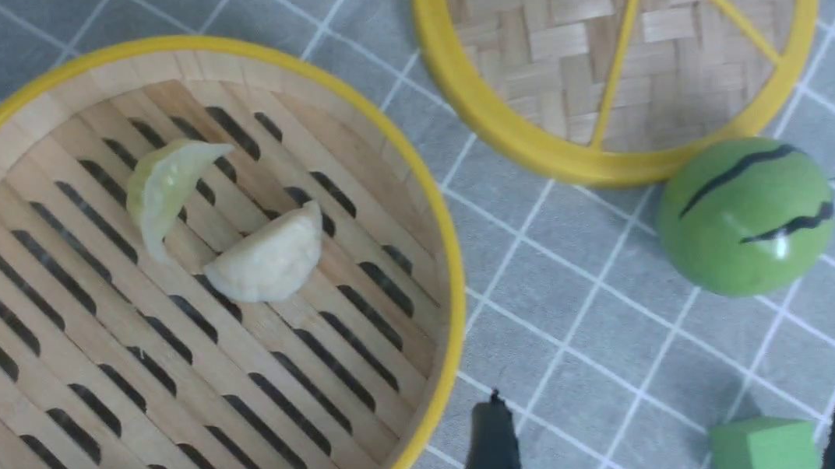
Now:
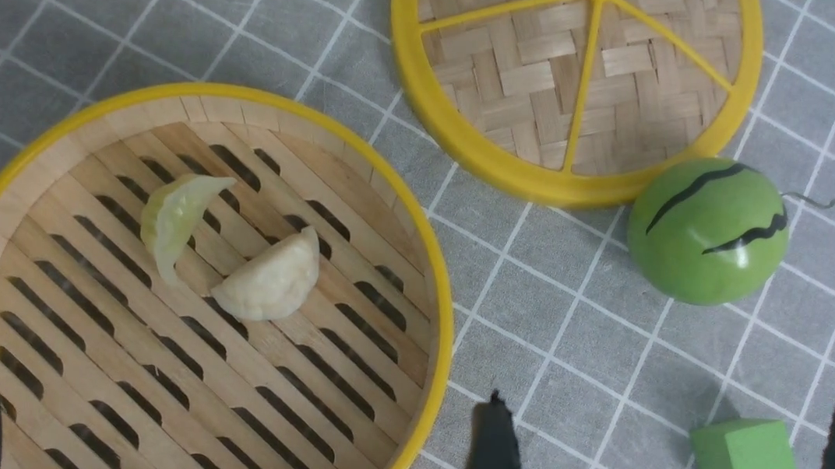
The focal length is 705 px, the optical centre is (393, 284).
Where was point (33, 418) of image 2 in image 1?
[7, 402]
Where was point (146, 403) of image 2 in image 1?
[130, 388]
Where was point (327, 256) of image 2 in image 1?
[330, 233]
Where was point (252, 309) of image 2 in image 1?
[247, 289]
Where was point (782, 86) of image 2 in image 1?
[832, 59]
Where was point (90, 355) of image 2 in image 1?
[70, 334]
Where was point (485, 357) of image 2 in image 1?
[496, 345]
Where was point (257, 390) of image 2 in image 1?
[250, 376]
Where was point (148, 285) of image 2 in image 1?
[134, 261]
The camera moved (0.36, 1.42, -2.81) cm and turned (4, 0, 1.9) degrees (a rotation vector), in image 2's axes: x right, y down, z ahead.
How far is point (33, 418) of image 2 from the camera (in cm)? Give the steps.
Same point in image 1: (7, 402)
Lens distortion: small
With the camera's turn undone = (7, 402) rotated by (-4, 0, -1.9) degrees = (6, 466)
Parallax in y = 466 - 418 = 48 px
Pixels from centre = 466 - 284 = 182 px
Depth = (focal length · move down - pixels from centre · move ahead) / parallax = (705 · 1.42 - 182 · (-2.81)) / 48 = (1001.1 - (-511.42)) / 48 = 1512.52 / 48 = 31.5 cm
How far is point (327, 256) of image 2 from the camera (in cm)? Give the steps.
Same point in image 1: (330, 233)
Lens distortion: small
With the camera's turn undone = (330, 233) rotated by (-4, 0, -1.9) degrees = (329, 284)
Parallax in y = 284 - 256 = 28 px
Pixels from centre = 284 - 284 = 0 px
Depth = (focal length · move down - pixels from centre · move ahead) / parallax = (705 · 1.42 - 0 · (-2.81)) / 28 = (1001.1 - 0) / 28 = 1001.1 / 28 = 35.8 cm
